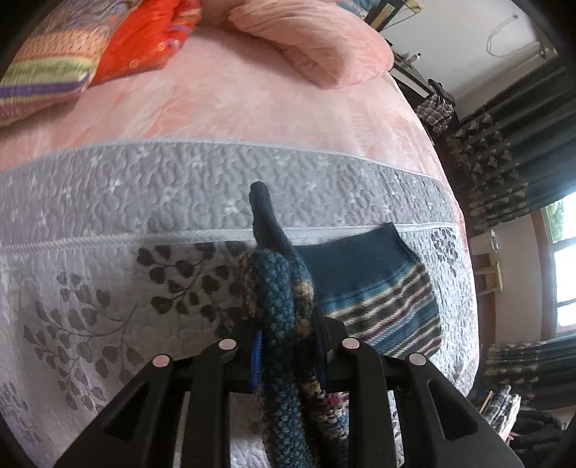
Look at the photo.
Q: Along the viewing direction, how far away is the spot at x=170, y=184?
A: It's 27.2 centimeters away.
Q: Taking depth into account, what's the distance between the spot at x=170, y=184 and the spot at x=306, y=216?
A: The distance is about 21.4 centimeters.
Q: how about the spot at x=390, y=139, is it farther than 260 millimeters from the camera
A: yep
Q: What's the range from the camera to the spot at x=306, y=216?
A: Roughly 34.6 centimeters.
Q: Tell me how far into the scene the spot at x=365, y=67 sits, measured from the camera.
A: Somewhere near 44.1 centimeters.
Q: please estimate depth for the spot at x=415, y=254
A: The spot at x=415, y=254 sits about 38.7 centimeters away.
